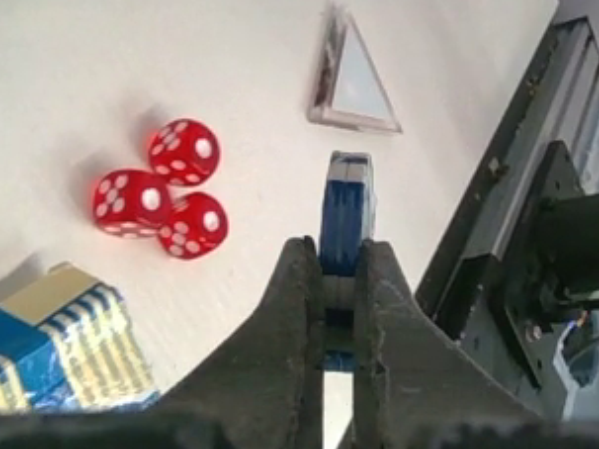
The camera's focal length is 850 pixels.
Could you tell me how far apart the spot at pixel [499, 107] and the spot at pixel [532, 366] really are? ~174 millimetres
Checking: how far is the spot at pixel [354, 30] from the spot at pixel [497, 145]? My estimate is 181 millimetres.
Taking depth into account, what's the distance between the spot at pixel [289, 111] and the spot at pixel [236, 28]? Approximately 44 millimetres.
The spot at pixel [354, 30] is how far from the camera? Its depth is about 410 millimetres.
